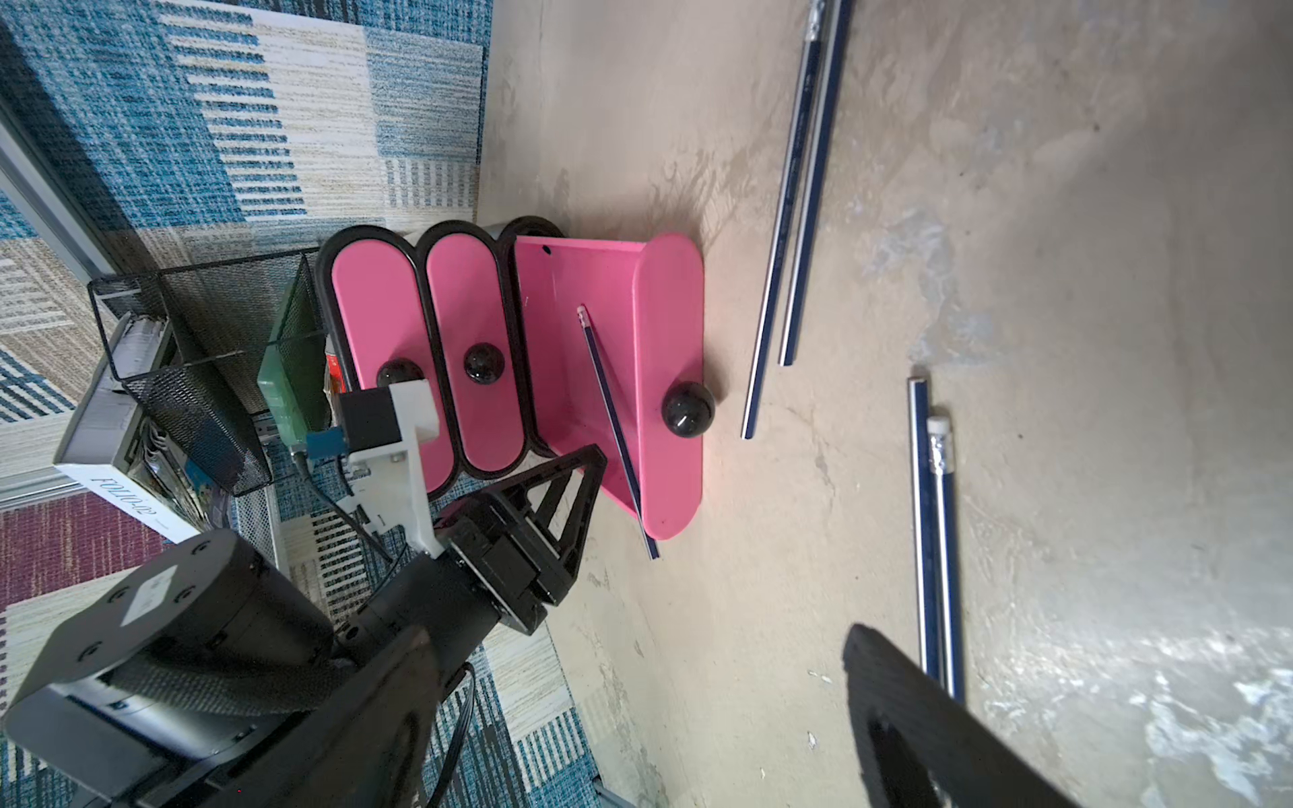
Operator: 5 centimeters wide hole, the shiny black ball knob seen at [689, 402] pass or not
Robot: yes
